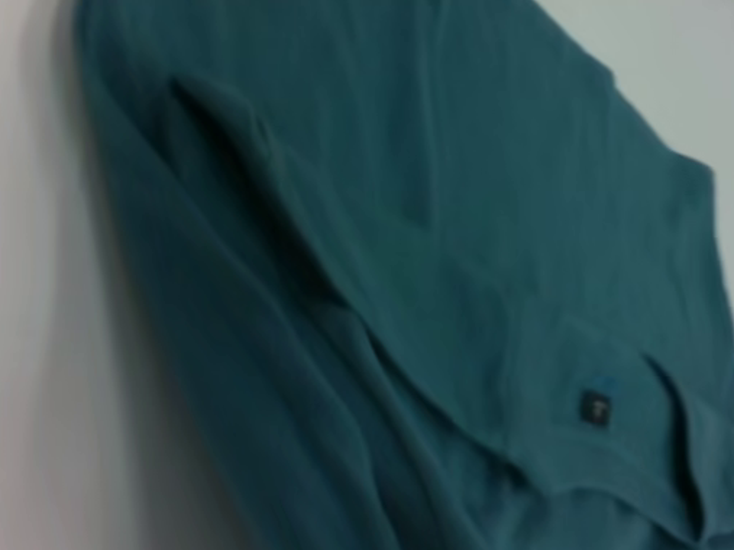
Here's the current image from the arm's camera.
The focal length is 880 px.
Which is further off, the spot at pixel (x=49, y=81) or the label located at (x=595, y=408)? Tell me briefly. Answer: The farther one is the label located at (x=595, y=408).
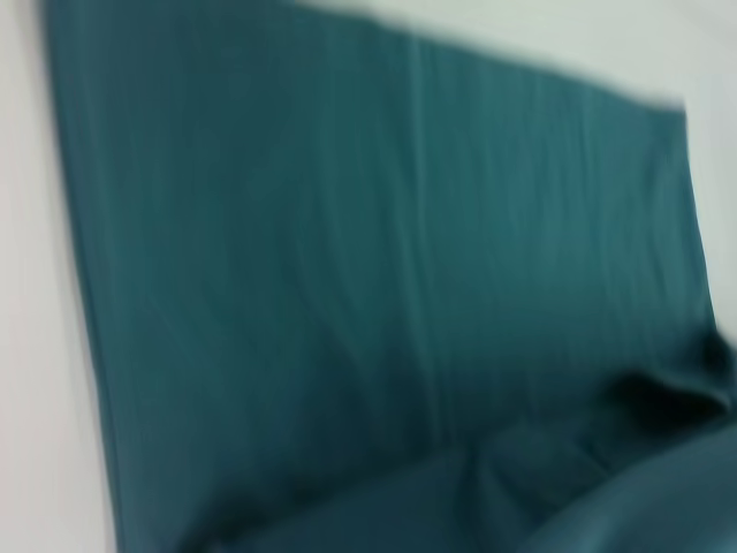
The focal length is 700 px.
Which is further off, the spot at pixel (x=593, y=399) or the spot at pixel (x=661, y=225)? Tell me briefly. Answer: The farther one is the spot at pixel (x=661, y=225).
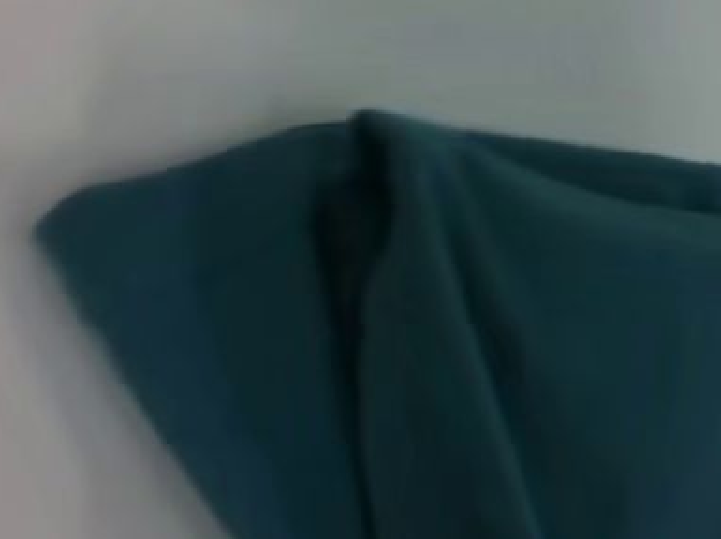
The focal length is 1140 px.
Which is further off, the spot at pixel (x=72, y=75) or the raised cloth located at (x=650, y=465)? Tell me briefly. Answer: The farther one is the raised cloth located at (x=650, y=465).
